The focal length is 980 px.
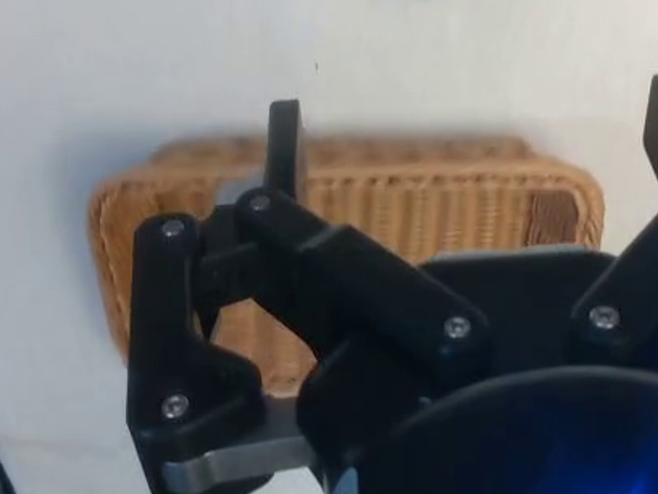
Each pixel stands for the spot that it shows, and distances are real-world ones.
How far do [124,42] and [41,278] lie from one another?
19.6cm

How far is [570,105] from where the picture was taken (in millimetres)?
592

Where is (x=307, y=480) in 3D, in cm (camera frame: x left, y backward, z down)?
(1.8, -82.4, 19.6)

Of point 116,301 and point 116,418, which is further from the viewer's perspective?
point 116,418

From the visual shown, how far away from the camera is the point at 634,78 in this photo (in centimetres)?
58.0

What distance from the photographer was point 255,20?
0.553 meters

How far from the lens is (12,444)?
2.586ft

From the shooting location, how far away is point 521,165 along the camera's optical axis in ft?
1.788

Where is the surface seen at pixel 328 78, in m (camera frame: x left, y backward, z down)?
(0.000, -0.577, -0.099)

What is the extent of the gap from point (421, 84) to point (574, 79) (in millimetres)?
91

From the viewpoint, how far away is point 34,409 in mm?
762

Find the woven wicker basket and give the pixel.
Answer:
[386, 191]

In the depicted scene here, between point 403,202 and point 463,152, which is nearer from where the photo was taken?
point 463,152

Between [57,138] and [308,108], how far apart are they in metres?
0.154

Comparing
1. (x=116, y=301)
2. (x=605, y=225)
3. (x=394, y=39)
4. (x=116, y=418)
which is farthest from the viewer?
(x=116, y=418)

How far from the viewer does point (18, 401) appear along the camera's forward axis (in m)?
0.756

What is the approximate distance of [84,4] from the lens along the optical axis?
0.547 m

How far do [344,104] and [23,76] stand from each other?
187 millimetres
